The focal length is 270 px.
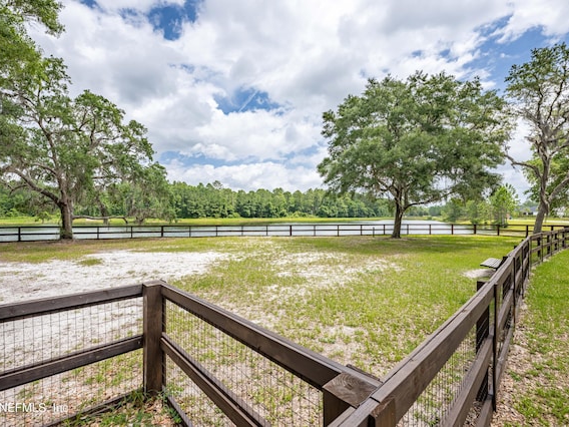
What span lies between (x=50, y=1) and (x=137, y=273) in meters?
8.20

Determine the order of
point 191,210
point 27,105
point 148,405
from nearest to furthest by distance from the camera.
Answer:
point 148,405 → point 27,105 → point 191,210

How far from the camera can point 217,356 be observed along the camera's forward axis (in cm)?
325

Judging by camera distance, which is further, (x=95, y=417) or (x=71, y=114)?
(x=71, y=114)

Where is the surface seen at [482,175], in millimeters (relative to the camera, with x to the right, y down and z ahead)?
(10113, -1927, 14174)

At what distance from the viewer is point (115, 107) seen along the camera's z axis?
622 inches

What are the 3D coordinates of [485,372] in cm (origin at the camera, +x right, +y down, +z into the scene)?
(155, 123, 215)

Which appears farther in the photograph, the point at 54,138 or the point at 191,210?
the point at 191,210

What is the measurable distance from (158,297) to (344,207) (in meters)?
68.7

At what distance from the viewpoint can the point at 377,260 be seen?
9596 millimetres

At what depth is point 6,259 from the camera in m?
9.35

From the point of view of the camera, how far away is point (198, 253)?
11.2m

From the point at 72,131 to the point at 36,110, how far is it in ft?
5.37

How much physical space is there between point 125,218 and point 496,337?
60.5 ft

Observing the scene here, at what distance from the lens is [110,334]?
3.77 metres

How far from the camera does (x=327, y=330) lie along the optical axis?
3.96 metres

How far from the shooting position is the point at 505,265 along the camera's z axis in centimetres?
317

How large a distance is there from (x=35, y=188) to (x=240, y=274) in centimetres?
1388

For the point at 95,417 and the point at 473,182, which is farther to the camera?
the point at 473,182

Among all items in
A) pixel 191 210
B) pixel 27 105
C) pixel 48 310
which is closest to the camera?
pixel 48 310

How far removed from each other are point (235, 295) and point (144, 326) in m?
3.21

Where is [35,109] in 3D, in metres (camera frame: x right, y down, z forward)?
(-12.49, -5.20, 13.45)

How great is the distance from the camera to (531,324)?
164 inches
